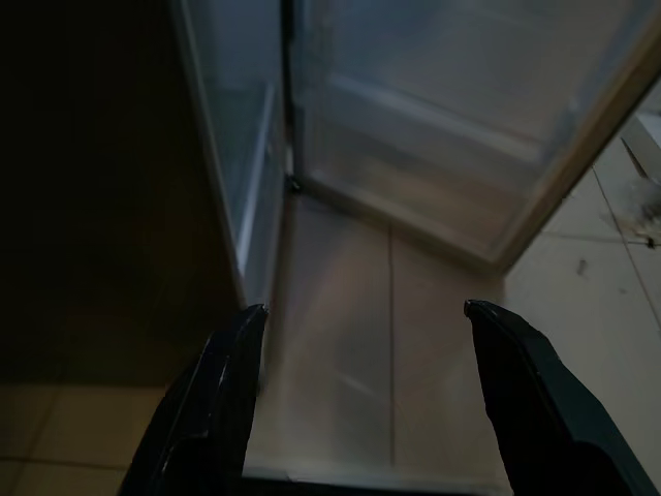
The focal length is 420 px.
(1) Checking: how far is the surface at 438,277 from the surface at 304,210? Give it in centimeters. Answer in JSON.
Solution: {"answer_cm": 35.9}
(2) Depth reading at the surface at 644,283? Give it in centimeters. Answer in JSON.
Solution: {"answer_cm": 97.2}
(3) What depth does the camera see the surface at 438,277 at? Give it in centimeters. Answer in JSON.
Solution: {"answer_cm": 94.3}
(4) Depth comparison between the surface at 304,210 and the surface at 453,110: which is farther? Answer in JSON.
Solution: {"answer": "surface at 304,210"}
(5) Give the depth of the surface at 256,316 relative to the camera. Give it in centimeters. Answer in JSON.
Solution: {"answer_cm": 10.7}
